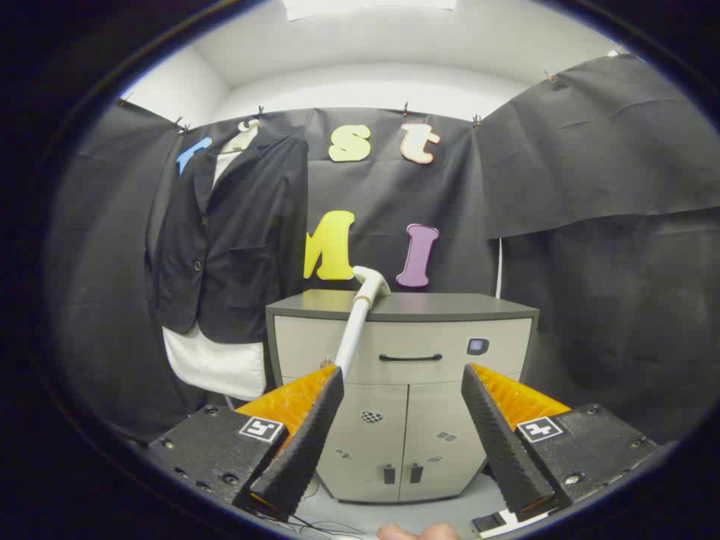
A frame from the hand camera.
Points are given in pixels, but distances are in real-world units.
distance from the spot at pixel <421, 458> to the spot at pixel <337, 303>	50.6 cm
clothes pixel	<232, 240>
camera depth of the spot at pixel <602, 349>	39.9 cm
pixel of the cabinet	<403, 398>
